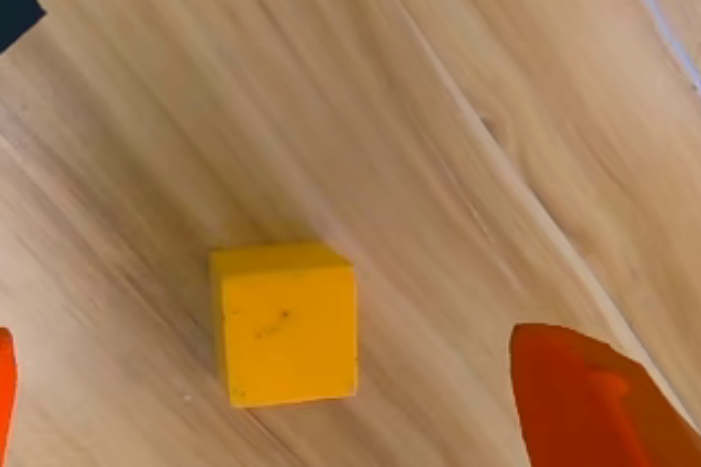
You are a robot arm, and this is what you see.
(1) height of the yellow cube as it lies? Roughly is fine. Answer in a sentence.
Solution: As it sits, the yellow cube is 4 centimetres tall.
